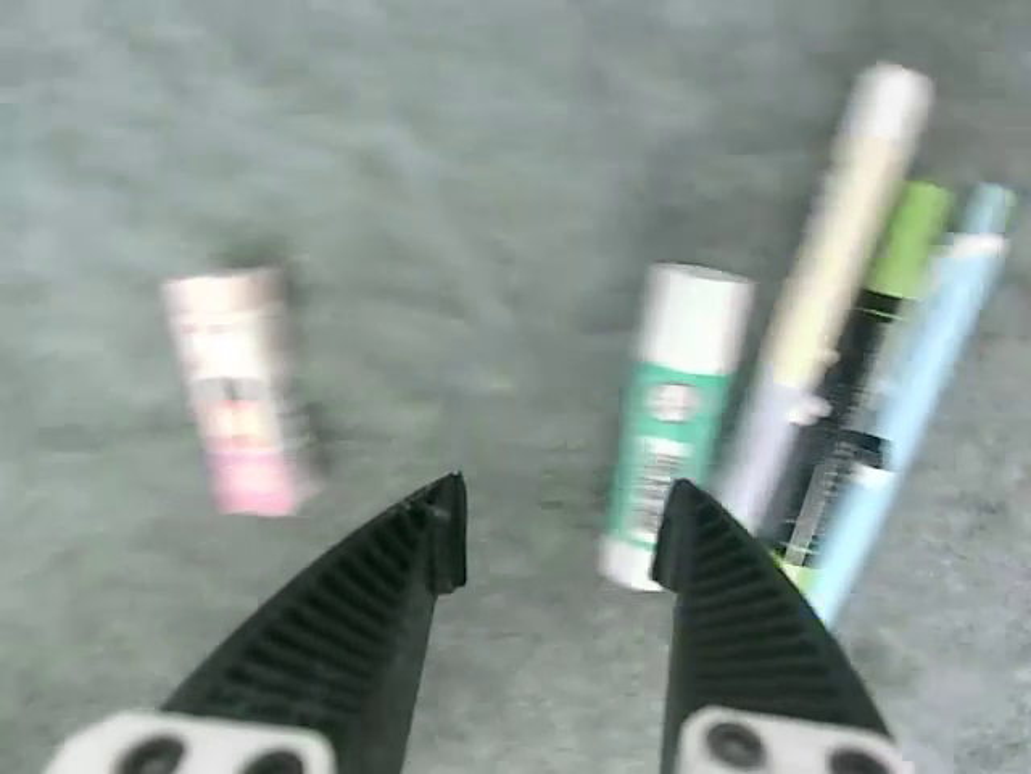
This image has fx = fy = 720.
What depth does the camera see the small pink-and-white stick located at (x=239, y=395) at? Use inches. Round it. 7
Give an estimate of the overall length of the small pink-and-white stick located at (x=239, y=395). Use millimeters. 60
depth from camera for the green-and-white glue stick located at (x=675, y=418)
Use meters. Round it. 0.18
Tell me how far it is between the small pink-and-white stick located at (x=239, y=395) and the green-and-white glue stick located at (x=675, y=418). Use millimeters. 104
